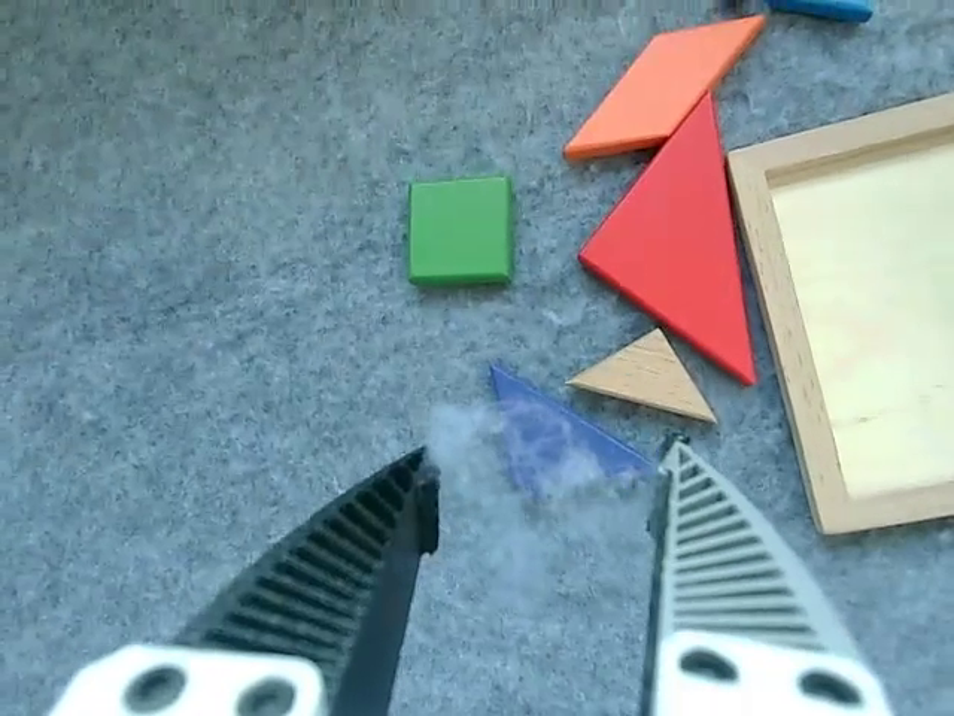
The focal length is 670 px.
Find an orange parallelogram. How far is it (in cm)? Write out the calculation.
Location: (664, 82)
Edge pixels: (635, 59), (691, 110)
Span in the image = √((691 - 635)² + (110 - 59)²) = 76 px
Actual span ≈ 2.6 cm
Distance = focal length · actual span / span in the image = 670 · 2.6 / 76 = 22.9 cm
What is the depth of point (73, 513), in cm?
25.5
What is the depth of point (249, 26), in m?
0.259
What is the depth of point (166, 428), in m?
0.250
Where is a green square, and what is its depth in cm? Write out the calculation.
Location: (461, 228)
Edge pixels: (460, 178), (460, 285)
Span in the image = 285 - 178 = 107 px
Actual span ≈ 3.6 cm
Distance = focal length · actual span / span in the image = 670 · 3.6 / 107 = 22.5 cm
